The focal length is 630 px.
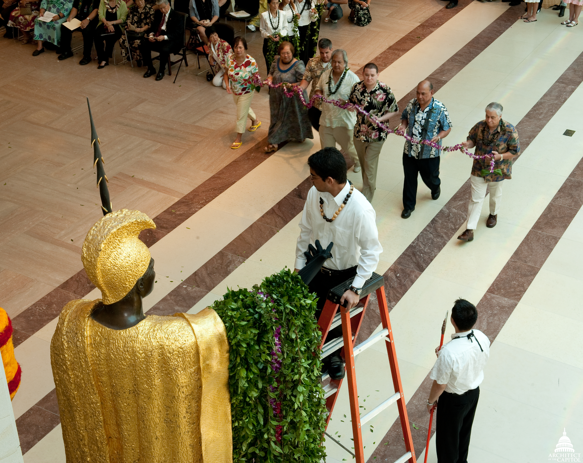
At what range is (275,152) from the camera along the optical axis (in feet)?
26.0

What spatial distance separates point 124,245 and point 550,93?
807 cm

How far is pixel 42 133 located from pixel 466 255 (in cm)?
573

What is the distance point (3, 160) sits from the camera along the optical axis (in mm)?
7898

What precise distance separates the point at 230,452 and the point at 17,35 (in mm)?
11122

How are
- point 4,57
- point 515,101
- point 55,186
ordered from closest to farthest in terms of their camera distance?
point 55,186
point 515,101
point 4,57

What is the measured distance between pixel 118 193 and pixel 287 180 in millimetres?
1933

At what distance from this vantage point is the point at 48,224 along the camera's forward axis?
671cm

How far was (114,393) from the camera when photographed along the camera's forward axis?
247cm

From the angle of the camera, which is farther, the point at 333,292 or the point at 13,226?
the point at 13,226

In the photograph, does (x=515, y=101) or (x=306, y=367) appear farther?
(x=515, y=101)

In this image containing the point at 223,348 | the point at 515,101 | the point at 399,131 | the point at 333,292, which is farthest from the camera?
the point at 515,101

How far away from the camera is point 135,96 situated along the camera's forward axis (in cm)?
934

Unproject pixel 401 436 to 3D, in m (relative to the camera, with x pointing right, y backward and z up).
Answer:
(0.77, -4.45, -1.44)

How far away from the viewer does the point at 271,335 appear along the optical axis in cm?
252

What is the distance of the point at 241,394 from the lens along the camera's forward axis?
253cm

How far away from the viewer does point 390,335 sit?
11.4 feet

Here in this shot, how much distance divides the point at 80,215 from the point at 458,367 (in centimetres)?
465

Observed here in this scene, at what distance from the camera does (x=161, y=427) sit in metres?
2.50

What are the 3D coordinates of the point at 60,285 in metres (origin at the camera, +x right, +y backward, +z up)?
(-2.15, -5.89, -0.50)

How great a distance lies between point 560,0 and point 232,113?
22.5 feet

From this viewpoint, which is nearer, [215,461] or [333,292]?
[215,461]

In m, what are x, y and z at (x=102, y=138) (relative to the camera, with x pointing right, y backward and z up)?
(-2.45, -8.18, 1.20)
